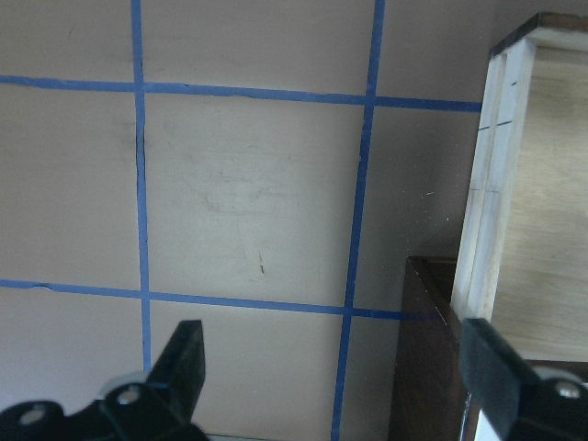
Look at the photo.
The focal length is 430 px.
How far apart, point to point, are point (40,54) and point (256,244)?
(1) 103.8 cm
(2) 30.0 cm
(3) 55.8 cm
2
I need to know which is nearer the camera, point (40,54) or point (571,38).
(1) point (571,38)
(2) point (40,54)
1
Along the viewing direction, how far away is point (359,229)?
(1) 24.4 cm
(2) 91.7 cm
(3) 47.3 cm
3
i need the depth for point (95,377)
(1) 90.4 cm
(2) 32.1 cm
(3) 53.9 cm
3
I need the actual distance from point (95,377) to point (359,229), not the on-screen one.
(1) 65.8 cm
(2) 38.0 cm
2
